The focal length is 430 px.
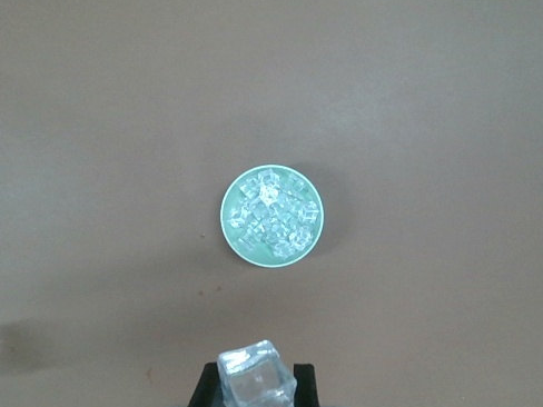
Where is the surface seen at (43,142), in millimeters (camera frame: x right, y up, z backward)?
(-322, 85, -625)

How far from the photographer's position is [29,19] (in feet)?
2.007

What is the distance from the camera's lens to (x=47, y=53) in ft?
2.015

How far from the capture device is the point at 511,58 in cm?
57.9

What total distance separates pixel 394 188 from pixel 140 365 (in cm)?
45.9

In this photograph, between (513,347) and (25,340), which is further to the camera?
(25,340)

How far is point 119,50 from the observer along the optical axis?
1.995 feet

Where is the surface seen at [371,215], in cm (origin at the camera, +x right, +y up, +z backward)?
(14.1, -1.7, -60.7)

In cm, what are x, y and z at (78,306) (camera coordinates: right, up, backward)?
(-28.8, -15.4, -64.2)

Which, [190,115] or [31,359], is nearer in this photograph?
[190,115]

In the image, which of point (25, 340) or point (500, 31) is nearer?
point (500, 31)

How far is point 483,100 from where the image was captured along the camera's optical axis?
0.586 metres

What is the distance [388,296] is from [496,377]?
21.0 centimetres

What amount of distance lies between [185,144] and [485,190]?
1.402 ft

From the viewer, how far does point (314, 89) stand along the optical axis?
59.8cm

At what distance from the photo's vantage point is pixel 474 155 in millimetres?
592

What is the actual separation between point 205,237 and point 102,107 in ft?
0.756

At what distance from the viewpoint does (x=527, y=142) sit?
587 millimetres

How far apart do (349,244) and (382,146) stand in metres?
0.144

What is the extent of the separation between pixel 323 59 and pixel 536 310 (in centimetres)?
47.5

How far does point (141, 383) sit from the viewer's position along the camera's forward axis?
0.647 meters
